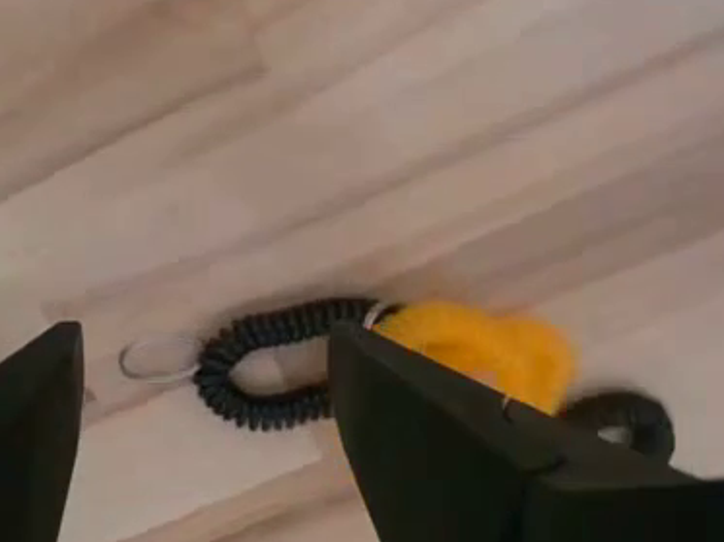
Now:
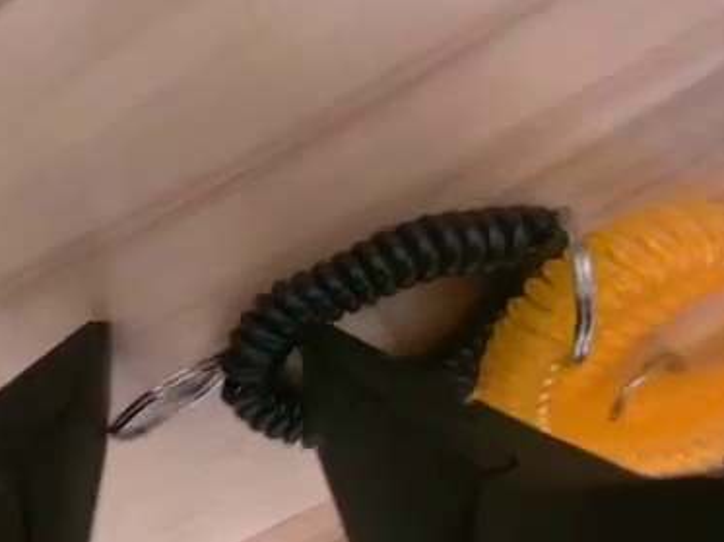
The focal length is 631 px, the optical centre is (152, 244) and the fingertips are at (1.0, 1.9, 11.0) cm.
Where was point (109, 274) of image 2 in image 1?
[128, 307]
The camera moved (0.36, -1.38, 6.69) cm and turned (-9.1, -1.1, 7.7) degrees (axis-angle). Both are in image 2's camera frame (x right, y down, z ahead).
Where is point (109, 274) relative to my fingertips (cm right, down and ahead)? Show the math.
Match in image 1: (128, 307)
Lens distortion: small
Without the rotation = (128, 307) rotated by (9.1, 1.1, -7.7) degrees = (142, 209)
Shift in y = 209 − 274 = -65 px
Pixels from centre = 209 − 244 = -35 px
Depth = (focal length × move down − pixels from centre × move ahead) ÷ shift = (631 × (-1.38) − (-35) × 6.69) ÷ (-65) = (-870.78 − (-234.15)) ÷ (-65) = -636.63 ÷ (-65) = 9.8 cm
Right of the camera = (x − centre x) × depth ÷ focal length = (109 − 152) × 9.8 ÷ 631 = -0.7 cm
Down from the camera = (y − centre y) × depth ÷ focal length = (274 − 244) × 9.8 ÷ 631 = 0.5 cm
Offset = (right, down, depth) − fingertips = (-0.7, 0.5, 9.8) − (1.0, 1.9, 11.0) = (-1.7, -1.4, -1.2) cm
Would closing now pinch that exact spot? maybe
